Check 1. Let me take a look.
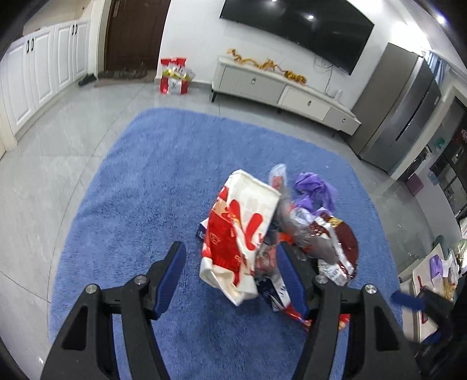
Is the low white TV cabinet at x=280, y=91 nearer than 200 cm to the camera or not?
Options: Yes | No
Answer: Yes
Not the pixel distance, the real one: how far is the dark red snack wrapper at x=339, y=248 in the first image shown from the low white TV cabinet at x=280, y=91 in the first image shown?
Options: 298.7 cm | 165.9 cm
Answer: 165.9 cm
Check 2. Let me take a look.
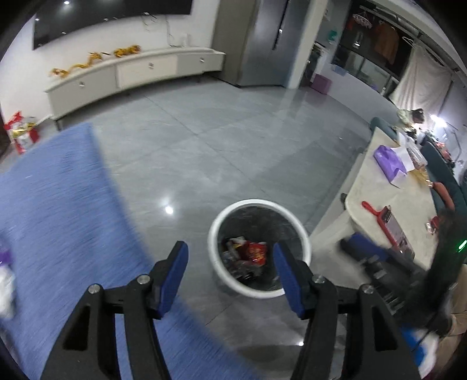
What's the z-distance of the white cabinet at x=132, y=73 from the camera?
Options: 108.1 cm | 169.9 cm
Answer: 108.1 cm
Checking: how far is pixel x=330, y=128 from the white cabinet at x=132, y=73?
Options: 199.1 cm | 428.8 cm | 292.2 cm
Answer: 199.1 cm
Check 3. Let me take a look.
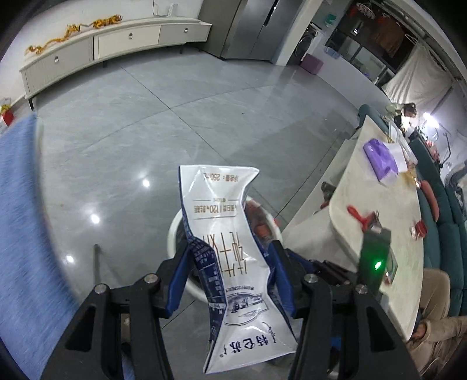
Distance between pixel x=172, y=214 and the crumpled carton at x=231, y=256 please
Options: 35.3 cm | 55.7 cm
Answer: 55.7 cm
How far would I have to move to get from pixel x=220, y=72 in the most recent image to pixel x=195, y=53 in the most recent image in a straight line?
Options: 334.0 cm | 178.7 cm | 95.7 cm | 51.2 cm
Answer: 51.2 cm
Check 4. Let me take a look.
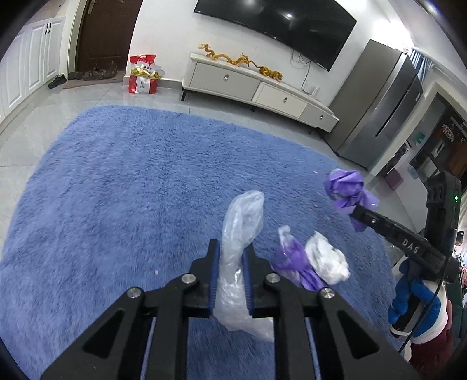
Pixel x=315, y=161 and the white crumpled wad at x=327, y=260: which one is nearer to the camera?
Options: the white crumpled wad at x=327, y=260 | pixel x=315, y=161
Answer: the white crumpled wad at x=327, y=260
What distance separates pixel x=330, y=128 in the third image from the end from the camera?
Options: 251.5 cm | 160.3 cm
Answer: 160.3 cm
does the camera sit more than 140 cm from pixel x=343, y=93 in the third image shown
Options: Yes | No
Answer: Yes
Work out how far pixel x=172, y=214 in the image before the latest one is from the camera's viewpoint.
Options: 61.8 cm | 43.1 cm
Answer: 61.8 cm
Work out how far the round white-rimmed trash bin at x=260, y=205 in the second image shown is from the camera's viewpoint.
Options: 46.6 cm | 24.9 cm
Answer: 46.6 cm
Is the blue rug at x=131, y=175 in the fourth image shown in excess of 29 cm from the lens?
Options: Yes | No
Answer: No
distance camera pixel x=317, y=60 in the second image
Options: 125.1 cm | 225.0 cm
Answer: 225.0 cm
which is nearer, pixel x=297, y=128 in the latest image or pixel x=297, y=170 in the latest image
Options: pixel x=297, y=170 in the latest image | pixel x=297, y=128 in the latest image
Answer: pixel x=297, y=170 in the latest image
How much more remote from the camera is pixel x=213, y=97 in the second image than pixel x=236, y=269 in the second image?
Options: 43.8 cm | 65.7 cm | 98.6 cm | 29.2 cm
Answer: 98.6 cm
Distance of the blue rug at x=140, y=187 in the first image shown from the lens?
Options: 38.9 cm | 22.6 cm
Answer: 22.6 cm
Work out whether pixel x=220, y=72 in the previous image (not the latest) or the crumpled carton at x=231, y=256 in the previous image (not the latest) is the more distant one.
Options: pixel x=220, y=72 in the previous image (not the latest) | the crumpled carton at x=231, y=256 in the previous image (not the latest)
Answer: pixel x=220, y=72 in the previous image (not the latest)
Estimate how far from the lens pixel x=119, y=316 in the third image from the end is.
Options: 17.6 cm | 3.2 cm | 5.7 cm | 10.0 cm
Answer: 10.0 cm
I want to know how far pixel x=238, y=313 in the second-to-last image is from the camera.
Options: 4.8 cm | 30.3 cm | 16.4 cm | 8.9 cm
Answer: 8.9 cm
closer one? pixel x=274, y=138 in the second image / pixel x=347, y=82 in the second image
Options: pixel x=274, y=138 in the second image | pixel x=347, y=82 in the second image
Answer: pixel x=274, y=138 in the second image
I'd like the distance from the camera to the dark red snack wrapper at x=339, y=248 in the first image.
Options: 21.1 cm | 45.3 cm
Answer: 21.1 cm
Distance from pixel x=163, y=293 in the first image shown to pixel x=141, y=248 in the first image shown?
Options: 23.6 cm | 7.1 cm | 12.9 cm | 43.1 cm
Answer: 12.9 cm
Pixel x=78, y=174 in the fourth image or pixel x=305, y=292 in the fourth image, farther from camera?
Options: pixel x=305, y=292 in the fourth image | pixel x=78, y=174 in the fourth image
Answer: pixel x=78, y=174 in the fourth image
